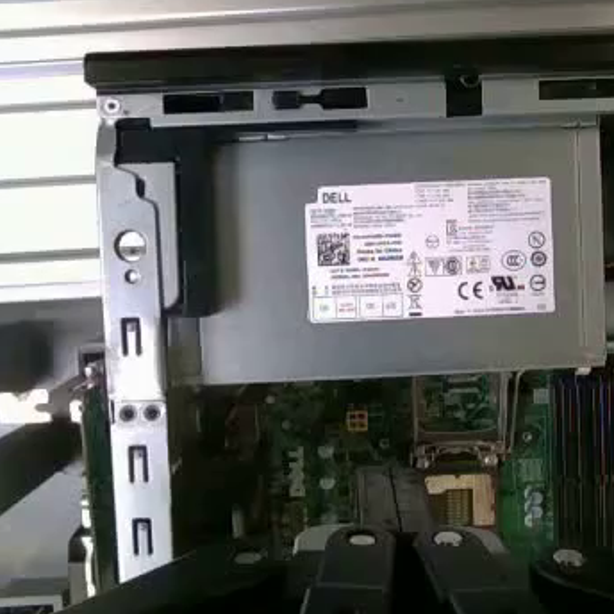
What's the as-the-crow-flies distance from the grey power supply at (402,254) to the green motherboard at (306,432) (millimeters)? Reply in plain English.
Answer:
The direct distance between the grey power supply at (402,254) and the green motherboard at (306,432) works out to 172 mm.
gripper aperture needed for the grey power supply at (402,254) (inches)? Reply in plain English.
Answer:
The width across the grey power supply at (402,254) works out to 3.0 in.
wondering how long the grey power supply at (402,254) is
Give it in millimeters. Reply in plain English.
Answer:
At its longest, the grey power supply at (402,254) measures roughly 122 mm.
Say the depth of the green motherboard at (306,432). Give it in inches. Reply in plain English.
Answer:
The green motherboard at (306,432) lies at roughly 14.5 in from the camera.
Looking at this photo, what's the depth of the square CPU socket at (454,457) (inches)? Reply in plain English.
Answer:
In camera coordinates, the square CPU socket at (454,457) has a depth of 14.6 in.
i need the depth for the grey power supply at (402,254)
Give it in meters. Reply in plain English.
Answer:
The grey power supply at (402,254) lies at roughly 0.223 m from the camera.
